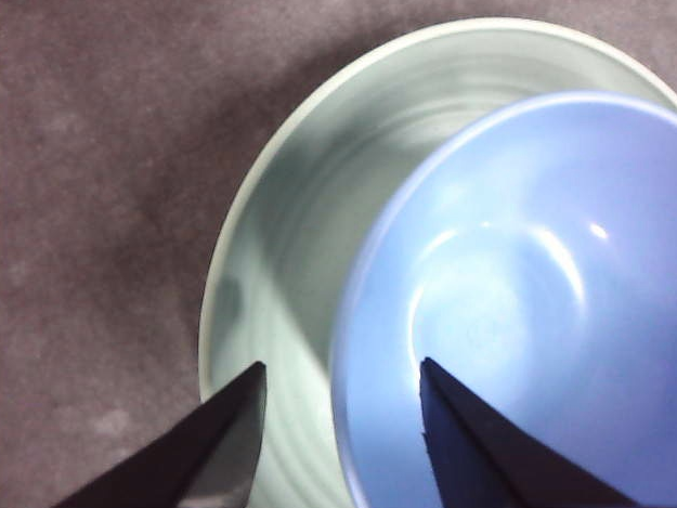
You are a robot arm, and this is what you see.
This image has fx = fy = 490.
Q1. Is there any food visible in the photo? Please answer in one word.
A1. No

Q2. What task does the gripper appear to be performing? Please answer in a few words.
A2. Grasping or releasing a blue bowl

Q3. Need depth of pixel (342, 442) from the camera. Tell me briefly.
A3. The range from the camera to pixel (342, 442) is 10.8 cm.

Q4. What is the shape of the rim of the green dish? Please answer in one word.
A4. Round

